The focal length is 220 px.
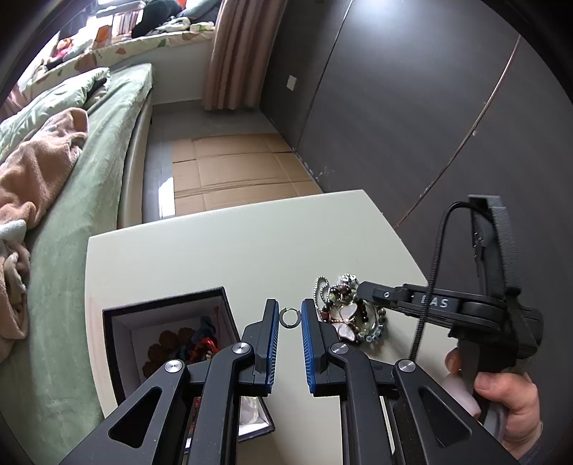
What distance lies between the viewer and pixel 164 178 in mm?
874

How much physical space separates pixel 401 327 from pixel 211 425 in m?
0.262

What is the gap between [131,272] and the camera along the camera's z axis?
0.196 m

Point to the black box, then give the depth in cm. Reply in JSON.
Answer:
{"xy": [168, 322], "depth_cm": 16.8}

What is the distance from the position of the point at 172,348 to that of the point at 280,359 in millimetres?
101

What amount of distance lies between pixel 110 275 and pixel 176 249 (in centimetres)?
8.7

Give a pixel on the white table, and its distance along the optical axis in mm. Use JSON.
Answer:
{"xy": [222, 250], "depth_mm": 242}

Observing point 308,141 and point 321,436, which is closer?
point 321,436

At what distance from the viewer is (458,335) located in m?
0.113

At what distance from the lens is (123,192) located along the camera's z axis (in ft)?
1.472

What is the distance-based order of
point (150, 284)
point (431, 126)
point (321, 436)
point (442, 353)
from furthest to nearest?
1. point (431, 126)
2. point (442, 353)
3. point (150, 284)
4. point (321, 436)

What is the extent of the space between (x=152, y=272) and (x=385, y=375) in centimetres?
22.9

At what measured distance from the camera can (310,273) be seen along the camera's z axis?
0.834 feet

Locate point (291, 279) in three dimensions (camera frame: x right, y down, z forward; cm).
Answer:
(0.4, 3.5, 24.4)

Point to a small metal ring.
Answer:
(288, 318)

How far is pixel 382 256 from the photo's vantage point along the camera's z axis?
0.970 ft

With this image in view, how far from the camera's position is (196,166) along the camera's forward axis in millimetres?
963

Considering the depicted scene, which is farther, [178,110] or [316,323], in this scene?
[178,110]

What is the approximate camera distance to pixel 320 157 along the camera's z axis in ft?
3.324

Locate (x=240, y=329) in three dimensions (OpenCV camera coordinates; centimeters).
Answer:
(-4.6, 7.8, 20.0)
